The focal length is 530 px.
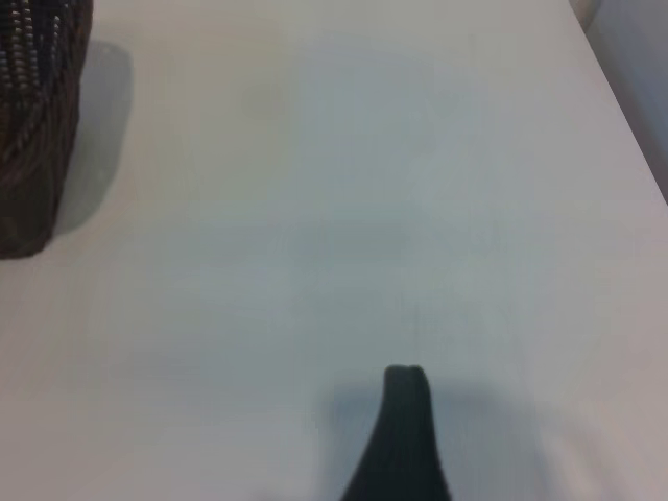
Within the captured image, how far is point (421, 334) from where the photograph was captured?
0.322 m

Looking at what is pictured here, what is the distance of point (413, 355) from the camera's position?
12.39 inches

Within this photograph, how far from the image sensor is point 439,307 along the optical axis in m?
0.332

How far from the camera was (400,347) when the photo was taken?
1.042 ft

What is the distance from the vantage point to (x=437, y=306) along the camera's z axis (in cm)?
33.3

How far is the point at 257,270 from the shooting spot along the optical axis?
0.345 meters
